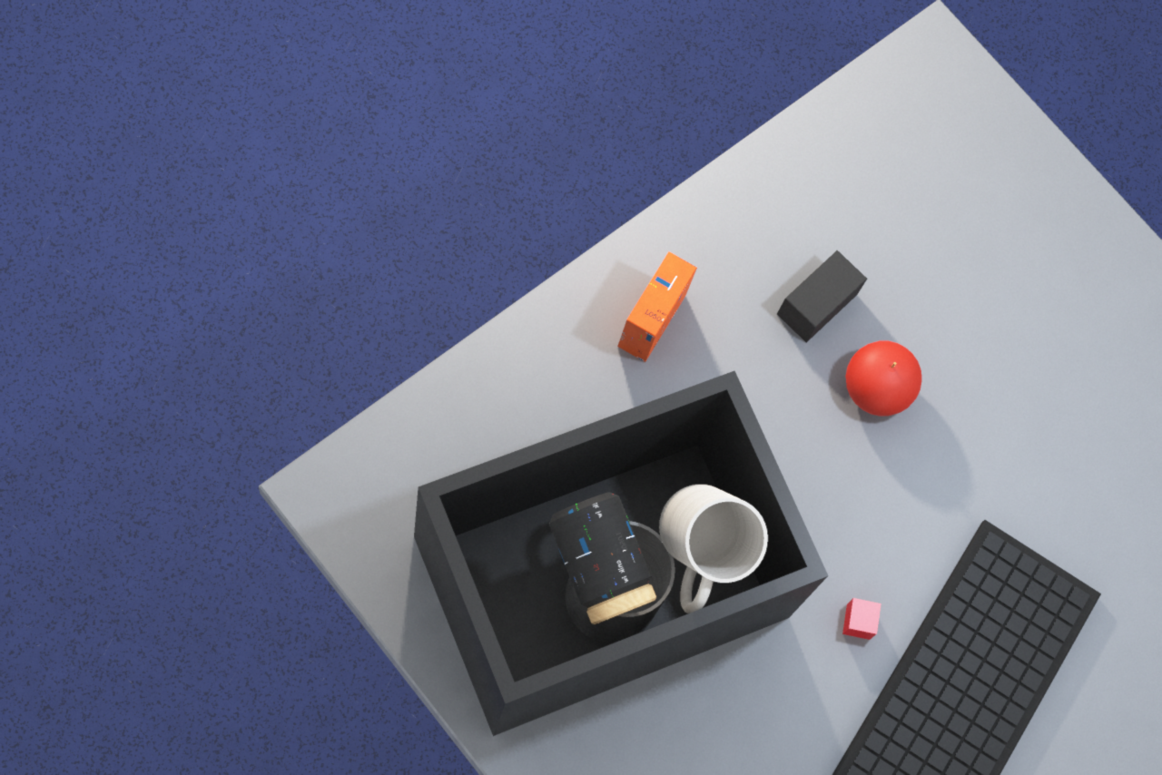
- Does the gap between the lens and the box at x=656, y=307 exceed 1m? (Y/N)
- Y
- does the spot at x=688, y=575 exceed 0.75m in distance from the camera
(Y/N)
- Y
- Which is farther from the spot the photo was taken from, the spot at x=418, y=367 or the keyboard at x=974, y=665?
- The spot at x=418, y=367
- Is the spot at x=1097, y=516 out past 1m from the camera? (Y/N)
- Y
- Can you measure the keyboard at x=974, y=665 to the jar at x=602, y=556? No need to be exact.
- About 0.4m
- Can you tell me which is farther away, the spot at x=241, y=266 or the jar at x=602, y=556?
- The spot at x=241, y=266
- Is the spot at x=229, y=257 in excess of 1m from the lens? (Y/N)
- Y
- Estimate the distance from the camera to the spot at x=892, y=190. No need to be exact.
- About 2.0m
